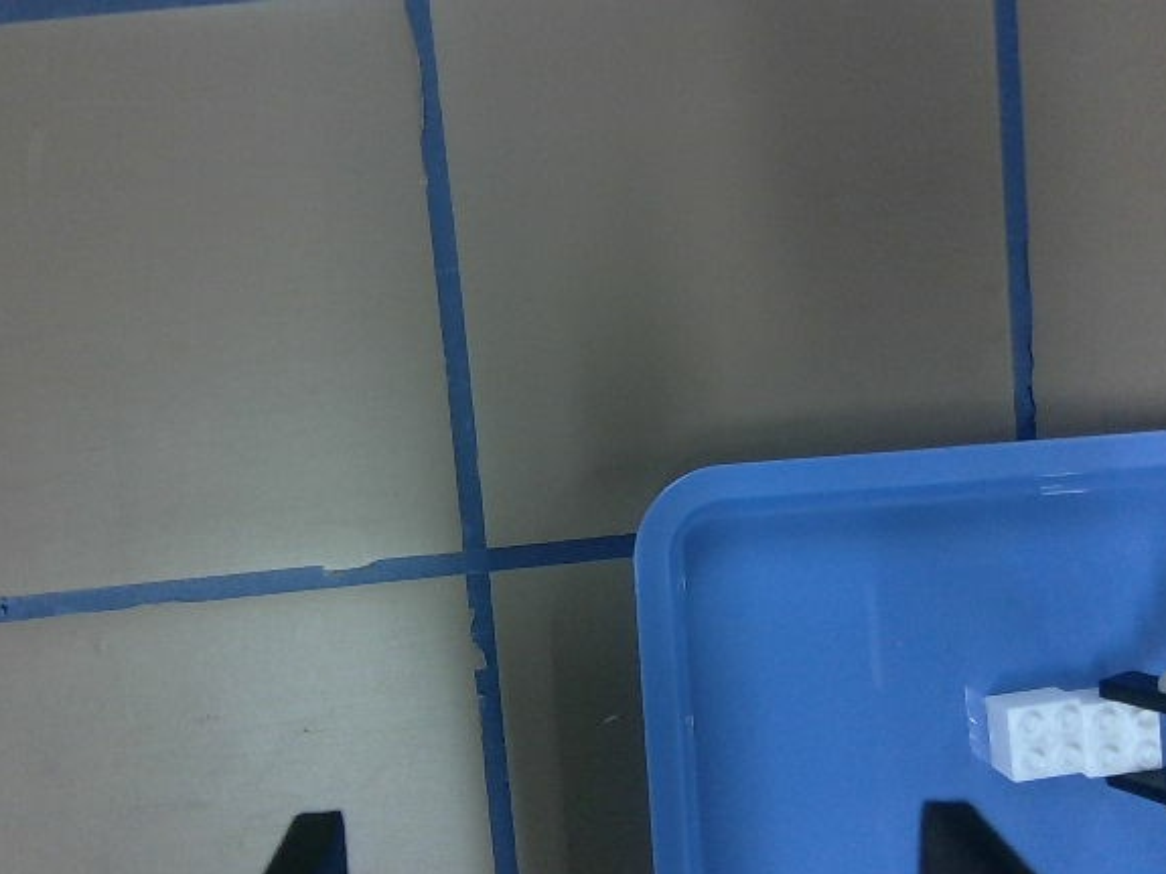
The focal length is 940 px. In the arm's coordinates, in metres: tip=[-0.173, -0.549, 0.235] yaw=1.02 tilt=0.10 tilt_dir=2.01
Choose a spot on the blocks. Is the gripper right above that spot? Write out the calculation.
Blocks: at (1065, 733)
Spot straight below the gripper: (556, 610)
Gap right in the picture ≈ 0.210 m
Gap up in the picture ≈ -0.054 m
Picture right, in the arm's axes = (cos(yaw), sin(yaw)) = (cos(1.02), sin(1.02)) = (0.523, 0.852)
Picture up, in the arm's axes = (-sin(yaw), cos(yaw)) = (-0.852, 0.523)
Move = gap right × picture right + gap up × picture up = 0.210 × (0.523, 0.852) + (-0.054) × (-0.852, 0.523) = (0.156, 0.151) m
Target = tip + move = (-0.173, -0.549) + (0.156, 0.151) = (-0.017, -0.398) m
Distance to move = √(0.156² + 0.151²) = 0.217 m
Lined up (within 0.02 m)? 0.217 ≥ 0.02, so no
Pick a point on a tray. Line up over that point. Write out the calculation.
Tray: at (812, 710)
Spot straight below the gripper: (556, 610)
Gap right in the picture ≈ 0.110 m
Gap up in the picture ≈ -0.047 m
Picture right, in the arm's axes = (cos(yaw), sin(yaw)) = (cos(1.02), sin(1.02)) = (0.523, 0.852)
Picture up, in the arm's axes = (-sin(yaw), cos(yaw)) = (-0.852, 0.523)
Move = gap right × picture right + gap up × picture up = 0.110 × (0.523, 0.852) + (-0.047) × (-0.852, 0.523) = (0.098, 0.069) m
Target = tip + move = (-0.173, -0.549) + (0.098, 0.069) = (-0.075, -0.480) m
Distance to move = √(0.098² + 0.069²) = 0.120 m
Lined up to begin with (within 0.02 m)? 0.120 ≥ 0.02, so no
